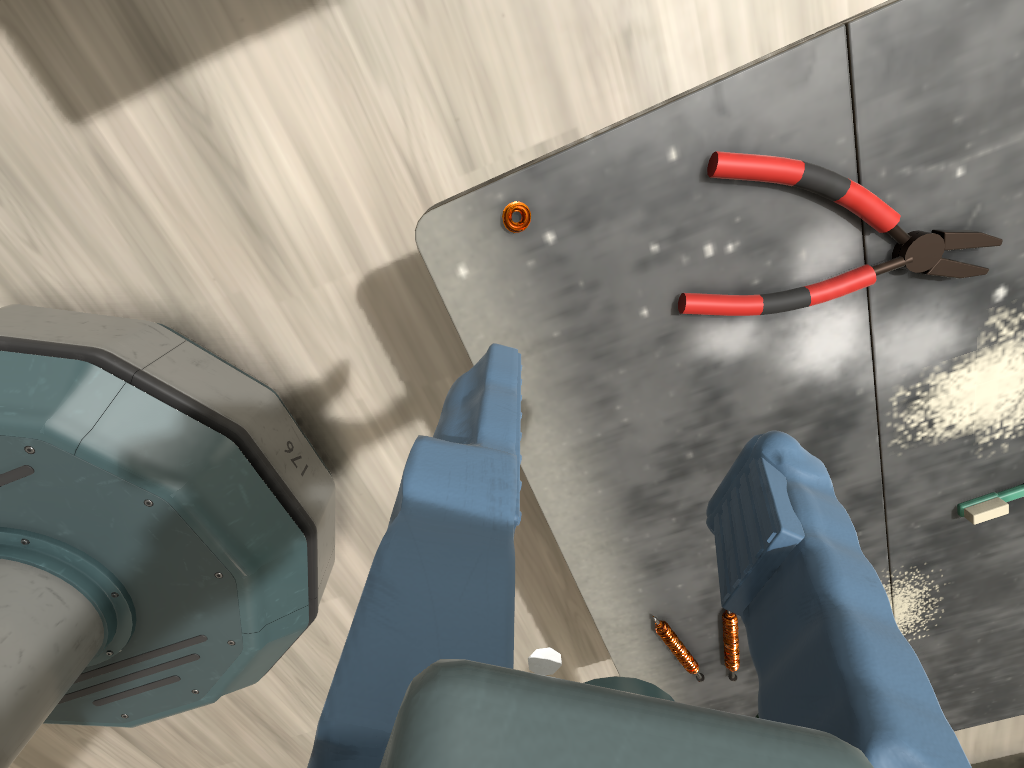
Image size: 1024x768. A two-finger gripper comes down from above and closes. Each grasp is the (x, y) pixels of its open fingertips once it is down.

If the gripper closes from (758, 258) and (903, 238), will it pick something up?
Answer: No

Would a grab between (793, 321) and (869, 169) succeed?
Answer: Yes

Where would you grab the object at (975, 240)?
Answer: [[801, 316], [863, 171]]

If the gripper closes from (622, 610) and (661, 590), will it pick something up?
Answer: No

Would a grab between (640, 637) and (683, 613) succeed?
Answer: Yes

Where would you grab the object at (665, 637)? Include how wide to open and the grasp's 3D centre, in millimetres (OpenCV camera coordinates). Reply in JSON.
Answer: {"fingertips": [[657, 648], [691, 633]], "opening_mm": 33, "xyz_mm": [141, 223, 431]}

